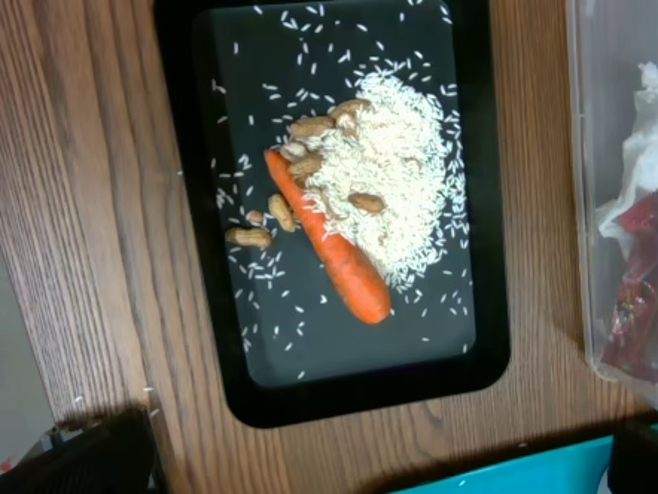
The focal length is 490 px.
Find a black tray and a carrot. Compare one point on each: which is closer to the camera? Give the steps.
Black tray: pixel (408, 359), depth ≈ 35.1 cm
Carrot: pixel (359, 284), depth ≈ 31.1 cm
Comparison: 31.1 < 35.1
Closer: carrot
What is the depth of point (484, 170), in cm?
33.3
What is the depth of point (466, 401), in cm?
36.7
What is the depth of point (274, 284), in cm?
32.3
